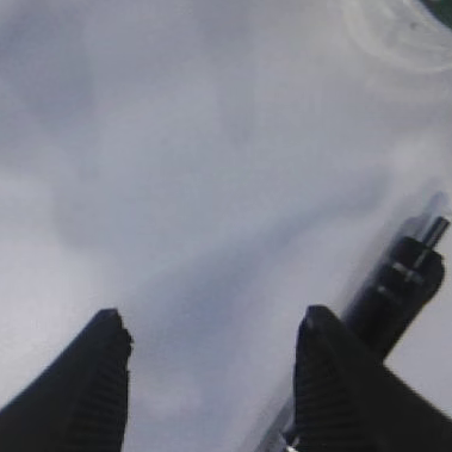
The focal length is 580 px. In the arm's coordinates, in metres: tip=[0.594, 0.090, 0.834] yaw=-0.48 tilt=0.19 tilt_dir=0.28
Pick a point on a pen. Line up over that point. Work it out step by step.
Pen: at (373, 333)
Going straight down, the gripper lands at: (185, 252)
Error right in the picture ≈ 0.051 m
Error up in the picture ≈ -0.024 m
Picture right, in the arm's axes = (cos(yaw), sin(yaw)) = (cos(-0.48), sin(-0.48)) = (0.887, -0.462)
Picture up, in the arm's axes = (-sin(yaw), cos(yaw)) = (0.462, 0.887)
Move = error right × picture right + error up × picture up = 0.051 × (0.887, -0.462) + (-0.024) × (0.462, 0.887) = (0.034, -0.045) m
Goal = tip + move = (0.594, 0.090) + (0.034, -0.045) = (0.628, 0.045) m
Distance to move = √(0.034² + (-0.045)²) = 0.056 m
Lined up before moving (within 0.02 m)? 0.056 ≥ 0.02, so no
